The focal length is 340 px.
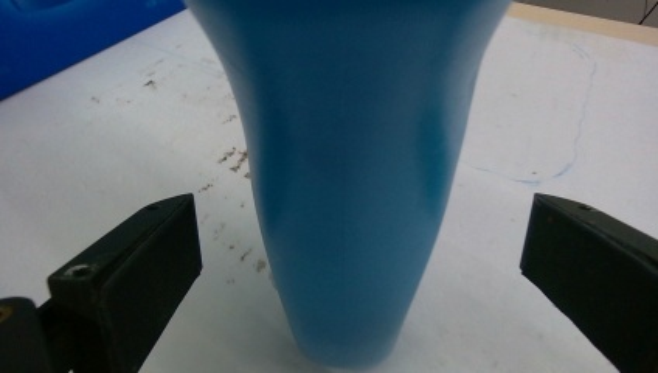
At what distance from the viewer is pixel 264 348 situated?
142 mm

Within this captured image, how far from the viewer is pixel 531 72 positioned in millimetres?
254

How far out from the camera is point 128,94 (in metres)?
0.263

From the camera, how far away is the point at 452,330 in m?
0.143

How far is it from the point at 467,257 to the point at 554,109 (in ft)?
0.451

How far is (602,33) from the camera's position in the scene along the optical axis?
292mm

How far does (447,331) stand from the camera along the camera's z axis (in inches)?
5.60

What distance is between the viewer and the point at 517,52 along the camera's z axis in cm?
27.3

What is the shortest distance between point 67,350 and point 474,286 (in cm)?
14.9

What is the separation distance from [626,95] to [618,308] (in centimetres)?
24.0

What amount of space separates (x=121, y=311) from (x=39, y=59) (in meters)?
0.315

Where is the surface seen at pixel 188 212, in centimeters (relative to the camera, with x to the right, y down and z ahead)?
(-3.6, 0.7, 8.7)

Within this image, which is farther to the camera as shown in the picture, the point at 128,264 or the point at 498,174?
the point at 498,174

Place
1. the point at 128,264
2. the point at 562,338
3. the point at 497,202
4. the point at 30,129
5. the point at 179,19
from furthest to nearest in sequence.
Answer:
the point at 179,19, the point at 30,129, the point at 497,202, the point at 562,338, the point at 128,264

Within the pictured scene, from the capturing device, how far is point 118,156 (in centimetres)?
22.0

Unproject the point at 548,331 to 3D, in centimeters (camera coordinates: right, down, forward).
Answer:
(9.2, 6.1, 14.0)

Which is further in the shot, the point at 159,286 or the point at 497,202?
the point at 497,202
